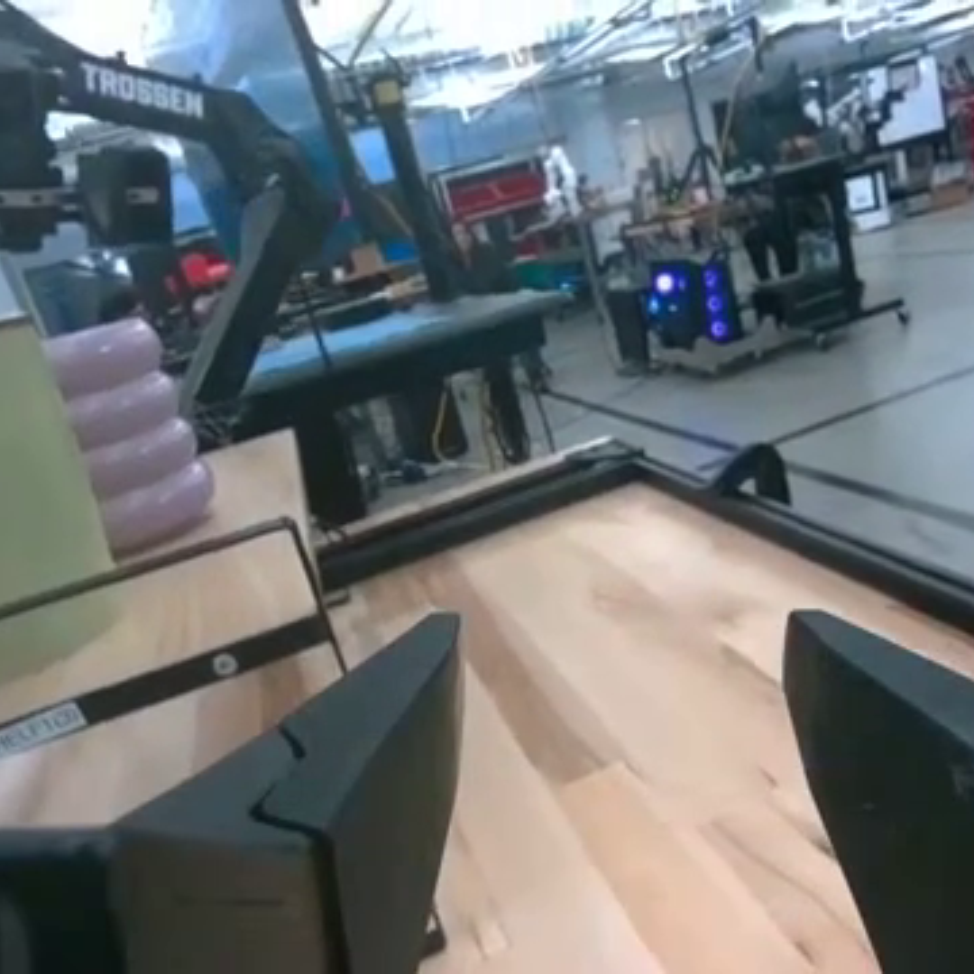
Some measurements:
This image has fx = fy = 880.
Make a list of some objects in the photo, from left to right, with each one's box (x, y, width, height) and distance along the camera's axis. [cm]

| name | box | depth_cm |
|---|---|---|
| black workbench | [233, 292, 335, 233] | 105.9 |
| black computer tower | [606, 287, 43, 84] | 514.3 |
| black workbench | [725, 157, 184, 178] | 470.2 |
| computer monitor | [860, 54, 87, 95] | 509.2 |

